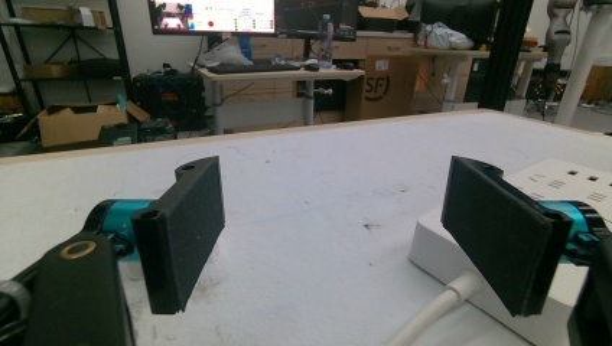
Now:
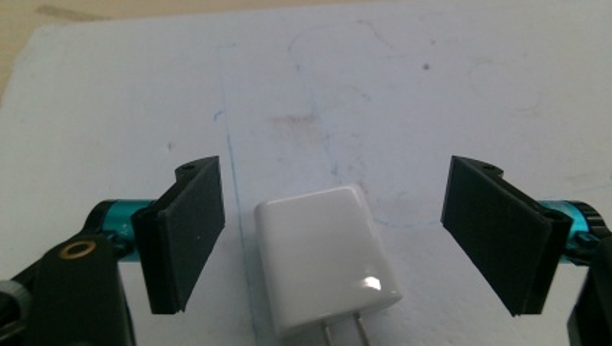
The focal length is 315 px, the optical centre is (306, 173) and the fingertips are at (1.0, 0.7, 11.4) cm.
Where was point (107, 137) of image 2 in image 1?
[26, 213]
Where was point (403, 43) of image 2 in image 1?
[254, 154]
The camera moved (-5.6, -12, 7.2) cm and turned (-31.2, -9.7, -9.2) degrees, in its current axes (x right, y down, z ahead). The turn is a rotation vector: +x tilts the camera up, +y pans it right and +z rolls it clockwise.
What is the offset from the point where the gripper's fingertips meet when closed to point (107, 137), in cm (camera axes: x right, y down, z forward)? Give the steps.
Match in image 1: (26, 213)
Lens distortion: small
Without the rotation = (26, 213) rotated by (31.2, 9.7, 9.2) degrees = (96, -3)
Disparity in y = -3 - 137 = -140 px
Pixels from centre = -3 - 173 = -176 px
Depth = (focal length · move down - pixels from centre · move ahead) / disparity = (315 · (-12) - (-176) · 7.2) / (-140) = (-3780 - (-1267.2)) / (-140) = -2512.8 / (-140) = 17.9 cm
Right of the camera = (x - centre x) · depth / focal length = (107 - 306) · 17.9 / 315 = -11.3 cm
Down from the camera = (y - centre y) · depth / focal length = (137 - 173) · 17.9 / 315 = -2.0 cm
Offset = (right, down, depth) - fingertips = (-11.3, -2.0, 17.9) - (1.0, 0.7, 11.4) = (-12.3, -2.7, 6.5) cm
Would closing now pinch that exact spot? no
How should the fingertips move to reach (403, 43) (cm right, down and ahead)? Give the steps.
Match in image 1: (254, 154)
Lens distortion: small
Without the rotation = (254, 154) rotated by (31.2, 9.7, 9.2) degrees = (324, -48)
Disparity in y = -48 - 43 = -91 px
Pixels from centre = -48 - 173 = -221 px
Depth = (focal length · move down - pixels from centre · move ahead) / disparity = (315 · (-12) - (-221) · 7.2) / (-91) = (-3780 - (-1591.2)) / (-91) = -2188.8 / (-91) = 24.1 cm
Right of the camera = (x - centre x) · depth / focal length = (403 - 306) · 24.1 / 315 = 7.4 cm
Down from the camera = (y - centre y) · depth / focal length = (43 - 173) · 24.1 / 315 = -9.9 cm
Offset = (right, down, depth) - fingertips = (7.4, -9.9, 24.1) - (1.0, 0.7, 11.4) = (6.4, -10.6, 12.7) cm
Would closing now pinch that exact spot? no
